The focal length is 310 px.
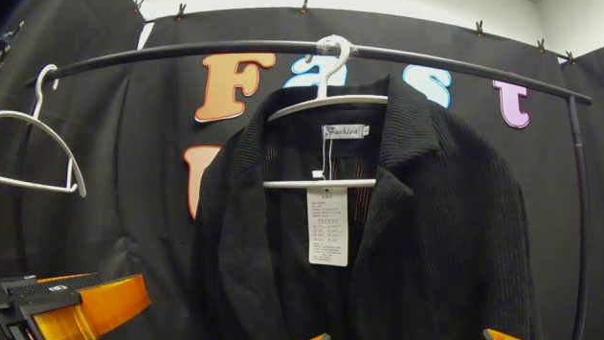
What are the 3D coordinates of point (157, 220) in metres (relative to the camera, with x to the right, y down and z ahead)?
(-0.536, 0.184, 1.010)

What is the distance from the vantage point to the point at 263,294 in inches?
11.70

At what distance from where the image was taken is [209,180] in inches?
15.65

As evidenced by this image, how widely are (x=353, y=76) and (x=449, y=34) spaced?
1.652 ft

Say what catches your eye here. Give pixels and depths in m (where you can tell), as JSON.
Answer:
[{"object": "black ribbed jacket", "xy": [412, 263], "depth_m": 0.223}, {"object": "empty white hanger", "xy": [28, 148]}, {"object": "black rail", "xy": [193, 48], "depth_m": 0.361}, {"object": "white paper tag", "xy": [326, 225], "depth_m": 0.310}]

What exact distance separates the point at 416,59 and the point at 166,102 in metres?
0.962

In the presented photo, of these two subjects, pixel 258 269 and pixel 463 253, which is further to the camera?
pixel 258 269

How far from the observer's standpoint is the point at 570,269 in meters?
0.845

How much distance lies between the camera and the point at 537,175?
968 mm

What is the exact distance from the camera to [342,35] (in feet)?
3.651

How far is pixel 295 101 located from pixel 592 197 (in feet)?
4.387

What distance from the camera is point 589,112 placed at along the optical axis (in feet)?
3.042

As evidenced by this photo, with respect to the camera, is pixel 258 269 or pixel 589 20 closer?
pixel 258 269

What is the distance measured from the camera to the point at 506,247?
7.25 inches

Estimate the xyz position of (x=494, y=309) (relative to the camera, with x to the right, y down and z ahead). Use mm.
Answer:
(140, 124, 177)

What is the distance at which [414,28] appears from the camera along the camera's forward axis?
1.116 meters

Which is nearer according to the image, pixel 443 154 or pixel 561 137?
pixel 443 154

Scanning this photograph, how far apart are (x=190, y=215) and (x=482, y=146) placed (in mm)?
975
